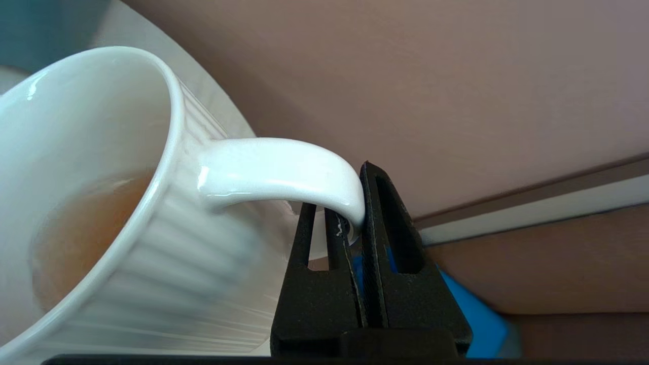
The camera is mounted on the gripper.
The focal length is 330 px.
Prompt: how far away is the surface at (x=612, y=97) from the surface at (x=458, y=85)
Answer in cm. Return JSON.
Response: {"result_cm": 11.7}

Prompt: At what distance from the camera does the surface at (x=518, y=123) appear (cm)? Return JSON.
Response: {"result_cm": 29.9}

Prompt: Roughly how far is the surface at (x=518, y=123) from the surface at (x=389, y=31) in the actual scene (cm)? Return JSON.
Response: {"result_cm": 15.1}

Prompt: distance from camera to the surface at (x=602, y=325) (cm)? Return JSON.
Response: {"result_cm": 47.3}

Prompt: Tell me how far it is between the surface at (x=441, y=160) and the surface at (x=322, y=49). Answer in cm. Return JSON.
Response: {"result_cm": 19.2}

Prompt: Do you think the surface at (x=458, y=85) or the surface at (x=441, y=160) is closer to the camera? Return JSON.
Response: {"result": "surface at (x=458, y=85)"}

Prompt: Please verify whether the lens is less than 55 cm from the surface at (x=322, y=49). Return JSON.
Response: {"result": true}

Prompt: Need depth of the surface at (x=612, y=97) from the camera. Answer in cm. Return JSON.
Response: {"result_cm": 25.4}

